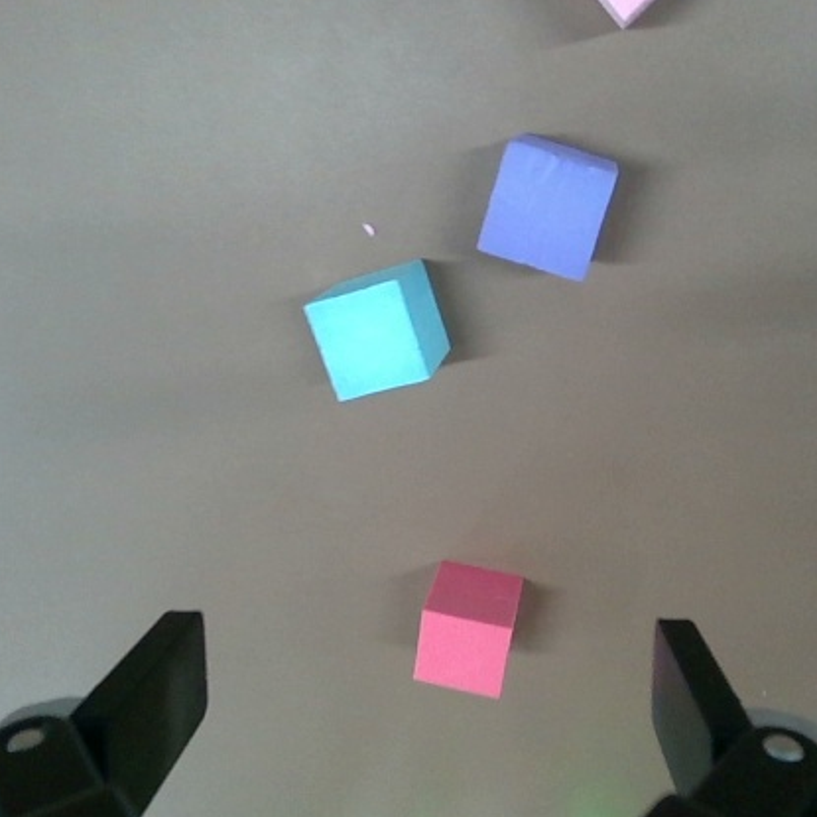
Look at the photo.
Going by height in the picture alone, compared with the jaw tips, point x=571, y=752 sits lower.
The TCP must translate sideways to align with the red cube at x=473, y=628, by 0.006 meters to the right.
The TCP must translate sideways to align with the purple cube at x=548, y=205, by 0.046 meters to the right.
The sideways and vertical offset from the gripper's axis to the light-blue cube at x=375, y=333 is 0.049 meters to the left and 0.058 meters up.
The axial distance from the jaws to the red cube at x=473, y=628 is 0.325 meters.
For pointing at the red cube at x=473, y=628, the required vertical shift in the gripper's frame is down.
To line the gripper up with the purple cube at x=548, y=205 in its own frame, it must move 0.126 meters up.
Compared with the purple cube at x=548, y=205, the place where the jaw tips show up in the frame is lower.
